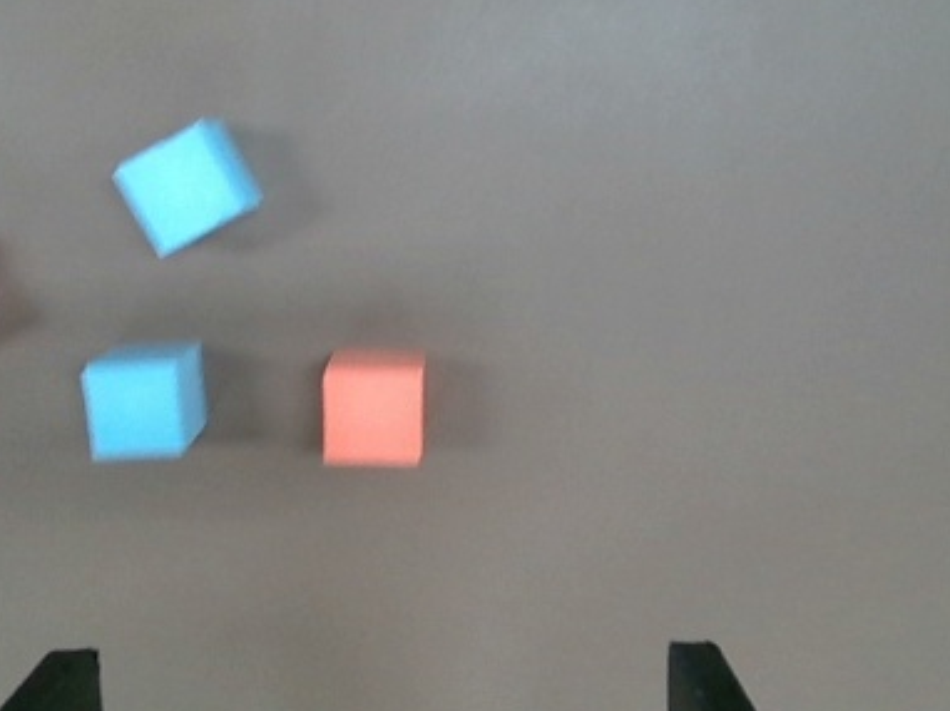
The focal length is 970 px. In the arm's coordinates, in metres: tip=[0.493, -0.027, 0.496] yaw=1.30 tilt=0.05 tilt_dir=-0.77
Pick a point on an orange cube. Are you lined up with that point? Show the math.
Orange cube: pixel (374, 389)
Spot straight below the gripper: (444, 280)
Gap right in the picture ≈ -0.044 m
Gap up in the picture ≈ -0.061 m
Picture right, in the arm's axes = (cos(yaw), sin(yaw)) = (cos(1.30), sin(1.30)) = (0.267, 0.964)
Picture up, in the arm's axes = (-sin(yaw), cos(yaw)) = (-0.964, 0.267)
Move = gap right × picture right + gap up × picture up = -0.044 × (0.267, 0.964) + (-0.061) × (-0.964, 0.267) = (0.047, -0.059) m
Goal = tip + move = (0.493, -0.027) + (0.047, -0.059) = (0.540, -0.086) m
Length of the move = √(0.047² + (-0.059)²) = 0.075 m
Lined up (within 0.02 m)? 0.075 ≥ 0.02, so no
